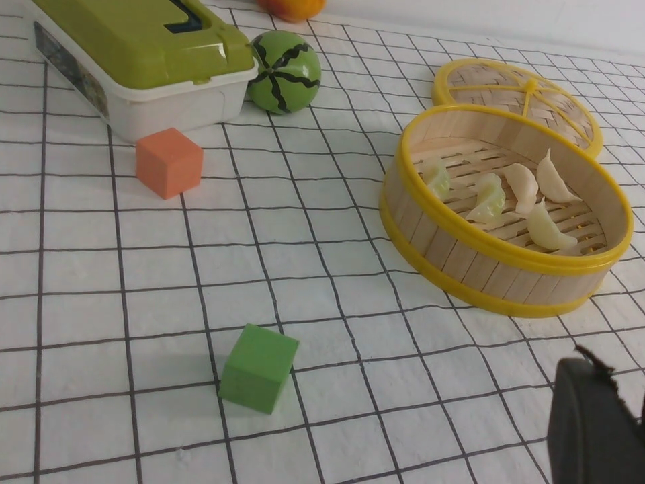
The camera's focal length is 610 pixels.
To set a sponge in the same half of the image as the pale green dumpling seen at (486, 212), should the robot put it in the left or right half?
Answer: Right
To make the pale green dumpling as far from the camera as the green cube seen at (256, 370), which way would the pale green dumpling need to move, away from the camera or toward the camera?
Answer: Toward the camera
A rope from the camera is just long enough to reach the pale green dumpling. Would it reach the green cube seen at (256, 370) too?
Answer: Yes
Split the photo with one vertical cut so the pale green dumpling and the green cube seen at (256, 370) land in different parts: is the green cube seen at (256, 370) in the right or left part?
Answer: Left
